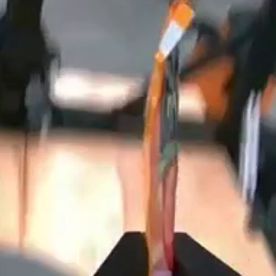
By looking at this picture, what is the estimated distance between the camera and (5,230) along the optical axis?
0.560 metres

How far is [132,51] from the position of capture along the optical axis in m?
3.064

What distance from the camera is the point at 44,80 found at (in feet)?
2.377

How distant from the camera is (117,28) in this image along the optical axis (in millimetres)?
3302

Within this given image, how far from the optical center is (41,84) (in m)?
0.729

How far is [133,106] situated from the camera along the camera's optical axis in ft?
2.573

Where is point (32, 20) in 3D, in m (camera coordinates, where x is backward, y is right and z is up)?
(-0.617, -0.138, 0.152)

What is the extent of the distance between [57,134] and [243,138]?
0.975ft

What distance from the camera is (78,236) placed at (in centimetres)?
58.2

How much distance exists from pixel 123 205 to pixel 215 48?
26.5cm

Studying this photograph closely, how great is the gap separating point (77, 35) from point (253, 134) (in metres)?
2.465

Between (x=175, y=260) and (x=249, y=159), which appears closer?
(x=175, y=260)

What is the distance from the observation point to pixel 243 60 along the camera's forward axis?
2.416ft

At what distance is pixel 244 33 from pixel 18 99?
34.3 cm

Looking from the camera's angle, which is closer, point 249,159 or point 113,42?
point 249,159

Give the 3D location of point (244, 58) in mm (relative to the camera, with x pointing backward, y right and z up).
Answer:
(-732, 161, 119)

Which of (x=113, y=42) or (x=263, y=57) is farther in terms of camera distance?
(x=113, y=42)

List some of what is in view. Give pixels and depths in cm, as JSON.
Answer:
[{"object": "sachet", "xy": [165, 116], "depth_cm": 9.9}]
